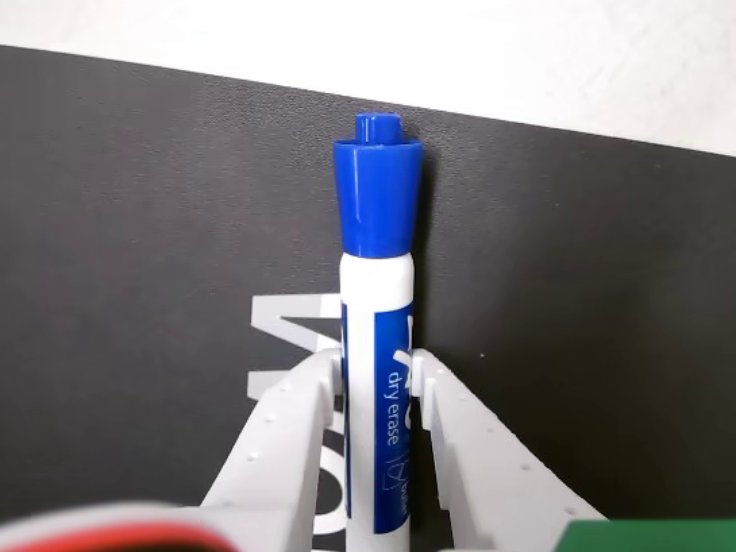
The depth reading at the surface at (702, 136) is 10 centimetres.
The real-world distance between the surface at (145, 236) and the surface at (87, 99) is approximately 4 centimetres.
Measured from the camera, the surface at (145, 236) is 14 centimetres away.
